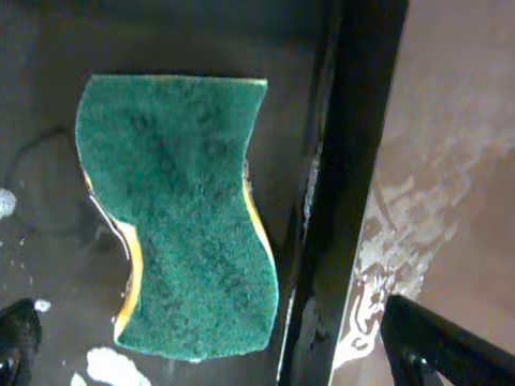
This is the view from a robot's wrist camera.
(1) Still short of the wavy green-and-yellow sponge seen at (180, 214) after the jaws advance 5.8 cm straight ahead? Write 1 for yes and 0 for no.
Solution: 0
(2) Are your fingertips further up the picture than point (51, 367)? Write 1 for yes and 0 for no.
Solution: 1.
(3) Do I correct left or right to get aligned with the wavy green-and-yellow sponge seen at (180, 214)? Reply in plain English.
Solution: To grasp the wavy green-and-yellow sponge seen at (180, 214), the jaws have to slide left.
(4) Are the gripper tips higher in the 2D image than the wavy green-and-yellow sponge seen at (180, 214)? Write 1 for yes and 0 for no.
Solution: 0.
